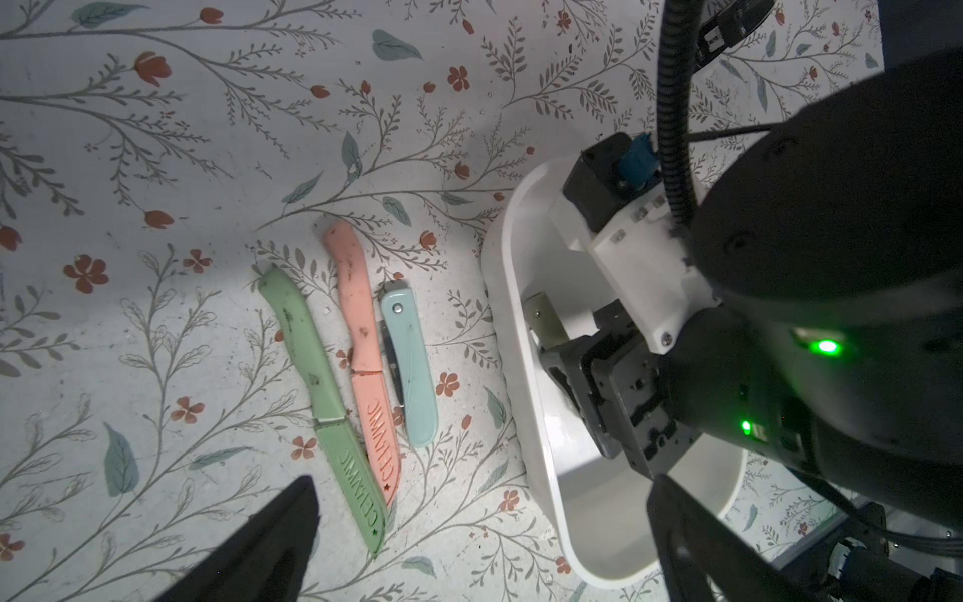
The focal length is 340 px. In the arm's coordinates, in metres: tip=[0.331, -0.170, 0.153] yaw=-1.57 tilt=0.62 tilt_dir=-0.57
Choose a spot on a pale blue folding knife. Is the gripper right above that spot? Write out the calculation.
Pale blue folding knife: at (409, 363)
Where the gripper would land: (408, 394)
Offset right in the picture: about 0.000 m
Offset up in the picture: about 0.018 m
Picture right, in the arm's axes = (cos(yaw), sin(yaw)) = (cos(-1.57), sin(-1.57)) = (0.001, -1.000)
Picture up, in the arm's axes = (-sin(yaw), cos(yaw)) = (1.000, 0.001)
Move = offset right * picture right + offset up * picture up = 0.000 * (0.001, -1.000) + 0.018 * (1.000, 0.001) = (0.018, 0.000) m
Goal = tip + move = (0.331, -0.170) + (0.018, 0.000) = (0.349, -0.170) m
Length of the move = sqrt(0.018^2 + 0.000^2) = 0.018 m
Lined up (within 0.02 m)? 0.018 < 0.02, so yes
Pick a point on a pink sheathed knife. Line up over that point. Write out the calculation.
Pink sheathed knife: at (364, 354)
Where the gripper would land: (408, 394)
Offset right in the picture: about -0.027 m
Offset up in the picture: about 0.024 m
Picture right, in the arm's axes = (cos(yaw), sin(yaw)) = (cos(-1.57), sin(-1.57)) = (0.001, -1.000)
Picture up, in the arm's axes = (-sin(yaw), cos(yaw)) = (1.000, 0.001)
Move = offset right * picture right + offset up * picture up = -0.027 * (0.001, -1.000) + 0.024 * (1.000, 0.001) = (0.024, 0.027) m
Goal = tip + move = (0.331, -0.170) + (0.024, 0.027) = (0.355, -0.143) m
Length of the move = sqrt(0.024^2 + 0.027^2) = 0.036 m
Lined up before moving (within 0.02 m)? 0.036 >= 0.02, so no
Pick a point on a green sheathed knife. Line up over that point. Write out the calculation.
Green sheathed knife: at (332, 386)
Where the gripper would land: (408, 394)
Offset right in the picture: about -0.045 m
Offset up in the picture: about 0.008 m
Picture right, in the arm's axes = (cos(yaw), sin(yaw)) = (cos(-1.57), sin(-1.57)) = (0.001, -1.000)
Picture up, in the arm's axes = (-sin(yaw), cos(yaw)) = (1.000, 0.001)
Move = offset right * picture right + offset up * picture up = -0.045 * (0.001, -1.000) + 0.008 * (1.000, 0.001) = (0.008, 0.045) m
Goal = tip + move = (0.331, -0.170) + (0.008, 0.045) = (0.339, -0.125) m
Length of the move = sqrt(0.008^2 + 0.045^2) = 0.046 m
Lined up before moving (within 0.02 m)? 0.046 >= 0.02, so no
